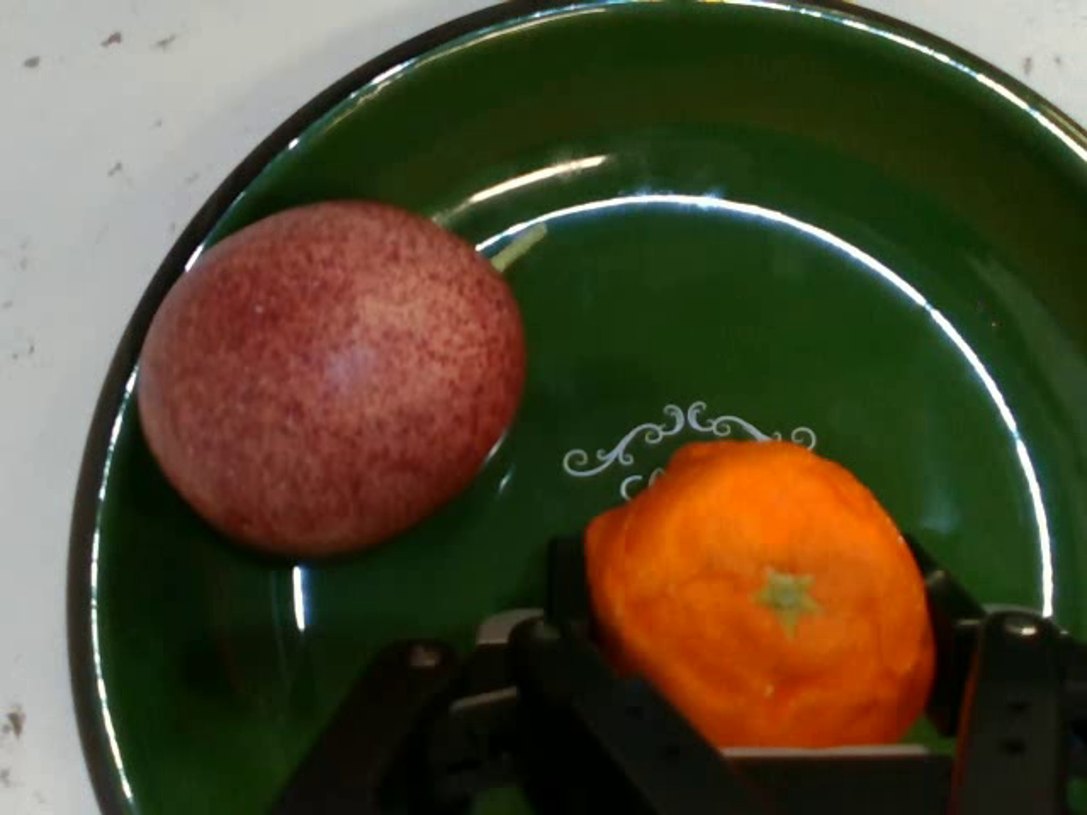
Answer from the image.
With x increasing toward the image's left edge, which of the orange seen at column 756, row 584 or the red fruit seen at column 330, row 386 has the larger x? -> The red fruit
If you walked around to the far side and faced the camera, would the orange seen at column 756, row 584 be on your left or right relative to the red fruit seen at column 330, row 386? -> Left
